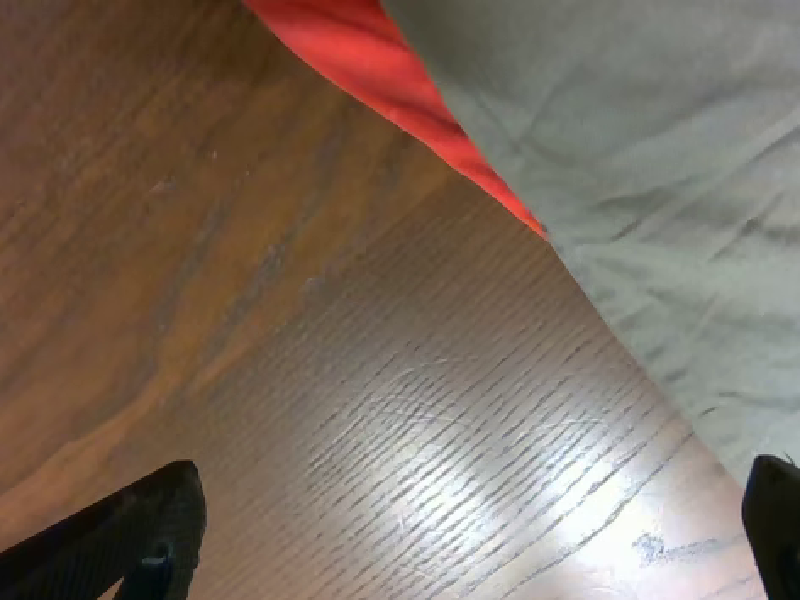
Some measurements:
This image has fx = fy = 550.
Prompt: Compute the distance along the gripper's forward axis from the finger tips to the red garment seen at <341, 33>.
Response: 0.131 m.

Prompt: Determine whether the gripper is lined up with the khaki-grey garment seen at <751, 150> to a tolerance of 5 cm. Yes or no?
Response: No.

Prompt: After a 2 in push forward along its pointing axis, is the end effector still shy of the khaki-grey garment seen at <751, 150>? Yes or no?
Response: Yes.

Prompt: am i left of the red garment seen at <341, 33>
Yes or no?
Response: No.

